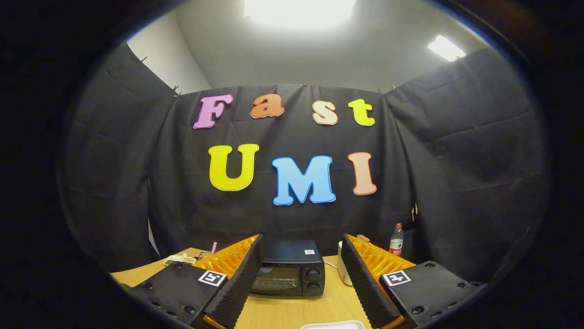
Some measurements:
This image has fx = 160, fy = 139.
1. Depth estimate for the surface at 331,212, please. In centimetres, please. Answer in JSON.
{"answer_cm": 83.7}
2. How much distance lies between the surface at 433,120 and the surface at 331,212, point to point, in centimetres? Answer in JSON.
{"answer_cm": 91.1}
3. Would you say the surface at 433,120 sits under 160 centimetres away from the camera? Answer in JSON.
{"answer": true}
